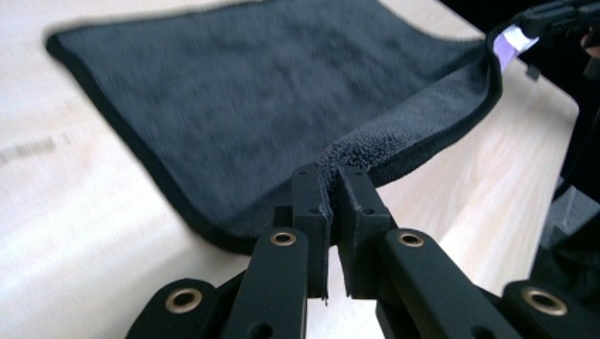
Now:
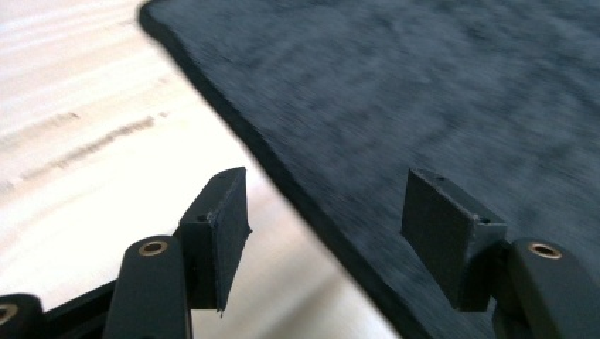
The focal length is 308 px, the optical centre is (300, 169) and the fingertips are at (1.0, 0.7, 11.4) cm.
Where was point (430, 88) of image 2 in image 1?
[314, 126]
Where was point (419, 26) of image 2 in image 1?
[311, 75]
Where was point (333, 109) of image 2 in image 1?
[229, 139]
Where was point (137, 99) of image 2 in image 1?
[40, 121]
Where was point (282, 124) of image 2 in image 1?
[182, 152]
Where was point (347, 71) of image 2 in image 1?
[245, 110]
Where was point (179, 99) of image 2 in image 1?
[82, 123]
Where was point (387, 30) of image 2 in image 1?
[284, 77]
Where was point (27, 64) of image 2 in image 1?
out of view
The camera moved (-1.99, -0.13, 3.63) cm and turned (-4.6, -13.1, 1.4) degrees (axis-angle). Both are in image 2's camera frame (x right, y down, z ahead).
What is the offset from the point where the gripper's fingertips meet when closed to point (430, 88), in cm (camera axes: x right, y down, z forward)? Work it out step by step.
In image 1: (314, 126)
Lens distortion: small
With the camera's turn undone = (314, 126) rotated by (4.6, 13.1, -1.4) degrees = (386, 97)
Parallax in x = 386 - 430 = -44 px
Pixels from centre = 386 - 300 = 86 px
Depth = (focal length * move right - pixels from centre * move ahead) / parallax = (308 * (-1.99) - 86 * 3.63) / (-44) = (-612.92 - 312.18) / (-44) = -925.1 / (-44) = 21.0 cm
Right of the camera ≈ 9.0 cm
Down from the camera ≈ -5.6 cm
Offset = (right, down, depth) - fingertips = (9.0, -5.6, 21.0) - (1.0, 0.7, 11.4) = (8.0, -6.3, 9.6) cm
Is that point where the fingertips would close? no
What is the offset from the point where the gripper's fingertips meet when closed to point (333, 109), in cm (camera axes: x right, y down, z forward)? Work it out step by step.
In image 1: (229, 139)
Lens distortion: small
With the camera's turn undone = (229, 139) rotated by (4.6, 13.1, -1.4) degrees = (299, 116)
Parallax in x = 299 - 333 = -34 px
Pixels from centre = 299 - 300 = -1 px
Depth = (focal length * move right - pixels from centre * move ahead) / parallax = (308 * (-1.99) - (-1) * 3.63) / (-34) = (-612.92 - (-3.63)) / (-34) = -609.29 / (-34) = 17.9 cm
Right of the camera = (x - centre x) * depth / focal length = (333 - 300) * 17.9 / 308 = 1.9 cm
Down from the camera = (y - centre y) * depth / focal length = (109 - 169) * 17.9 / 308 = -3.5 cm
Offset = (right, down, depth) - fingertips = (1.9, -3.5, 17.9) - (1.0, 0.7, 11.4) = (0.9, -4.2, 6.5) cm
Is that point where the fingertips would close? no
